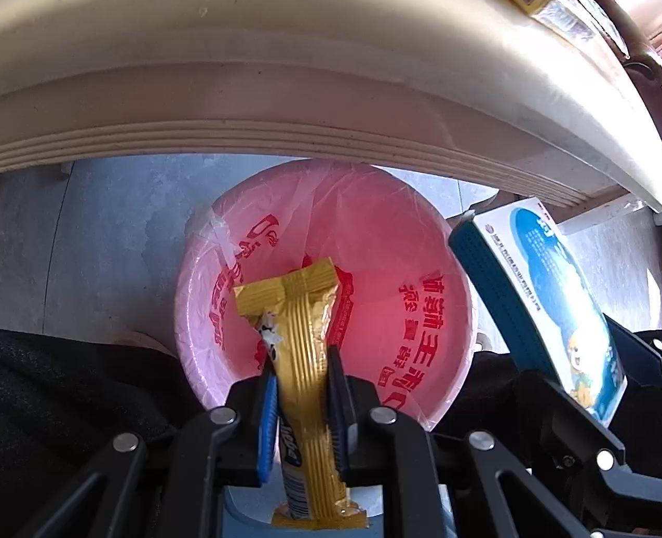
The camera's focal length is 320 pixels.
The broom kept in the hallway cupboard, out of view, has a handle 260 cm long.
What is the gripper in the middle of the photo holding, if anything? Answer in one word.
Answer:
Packet
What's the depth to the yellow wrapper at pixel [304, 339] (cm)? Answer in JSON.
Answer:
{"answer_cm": 10.4}
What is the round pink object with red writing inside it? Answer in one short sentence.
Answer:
It is a bin lined with a clear plastic bag.
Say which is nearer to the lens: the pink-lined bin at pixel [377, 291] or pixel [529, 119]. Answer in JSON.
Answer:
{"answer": "pixel [529, 119]"}
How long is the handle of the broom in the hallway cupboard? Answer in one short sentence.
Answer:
The broom's handle is 260 cm long.
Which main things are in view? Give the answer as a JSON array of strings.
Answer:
["gold packet", "pink bin", "clear plastic liner", "blue and white box", "cream table edge", "grey tiled floor", "black grippers"]
